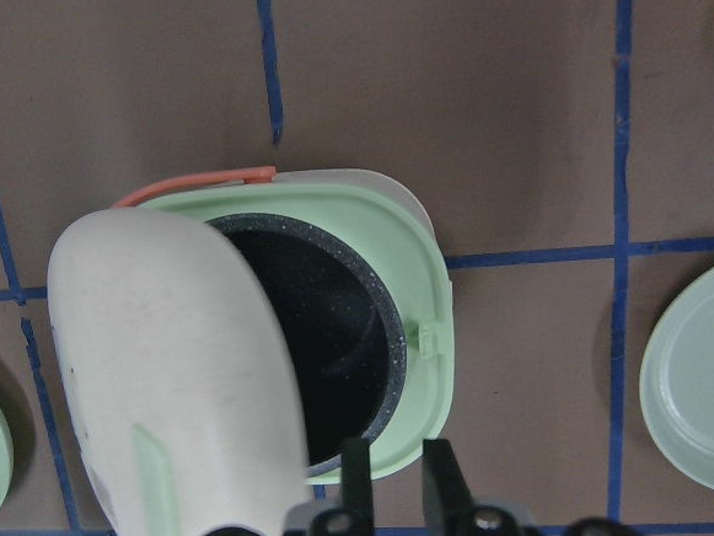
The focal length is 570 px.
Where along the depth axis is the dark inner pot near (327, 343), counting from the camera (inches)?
It's about 14.7in away.
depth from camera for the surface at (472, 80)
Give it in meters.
Approximately 0.393m.
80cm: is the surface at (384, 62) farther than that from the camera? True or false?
false
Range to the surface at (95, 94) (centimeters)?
42.6cm, roughly.
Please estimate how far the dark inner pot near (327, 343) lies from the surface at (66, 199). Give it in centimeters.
Just about 24.8cm.
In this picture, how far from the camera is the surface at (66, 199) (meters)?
0.451m or so.
